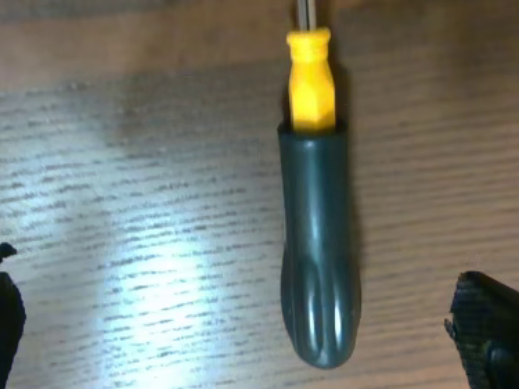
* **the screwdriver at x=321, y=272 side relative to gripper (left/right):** Right.
